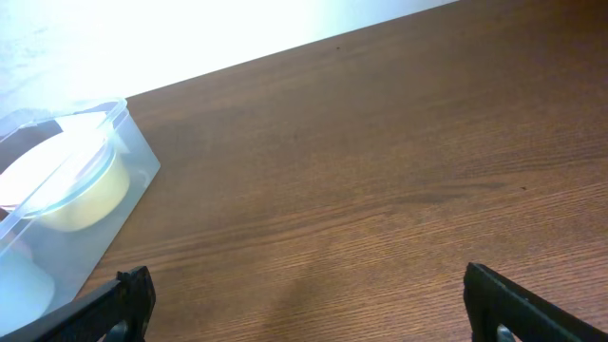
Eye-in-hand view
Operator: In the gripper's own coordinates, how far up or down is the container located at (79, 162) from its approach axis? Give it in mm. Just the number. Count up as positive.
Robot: -38
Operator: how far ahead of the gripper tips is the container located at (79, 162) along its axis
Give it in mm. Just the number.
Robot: 180
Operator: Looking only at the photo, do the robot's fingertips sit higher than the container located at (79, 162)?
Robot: no
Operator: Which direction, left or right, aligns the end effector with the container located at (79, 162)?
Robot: left
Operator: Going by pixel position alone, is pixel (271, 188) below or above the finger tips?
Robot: above
